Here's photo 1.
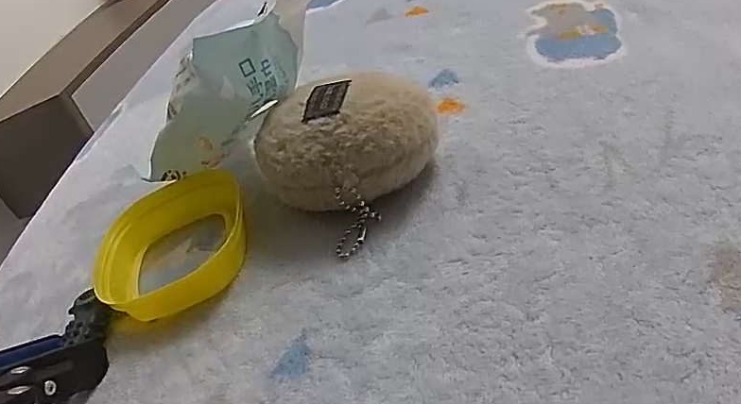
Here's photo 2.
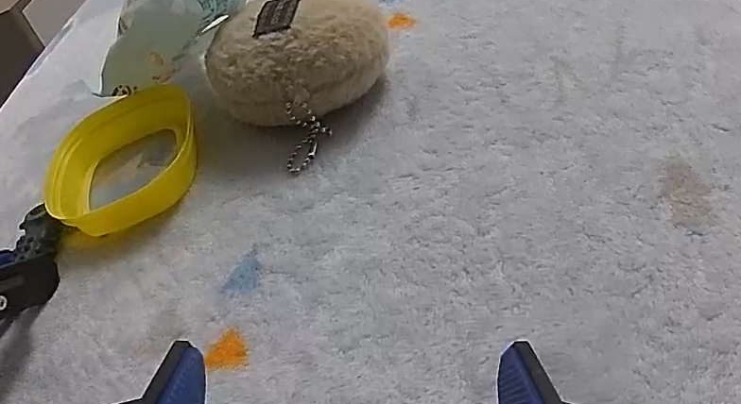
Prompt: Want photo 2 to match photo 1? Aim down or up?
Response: Up.

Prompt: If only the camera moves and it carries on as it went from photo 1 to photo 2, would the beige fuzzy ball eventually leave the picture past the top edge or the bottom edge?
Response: The top edge.

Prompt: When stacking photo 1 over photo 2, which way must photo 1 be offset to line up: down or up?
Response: Up.

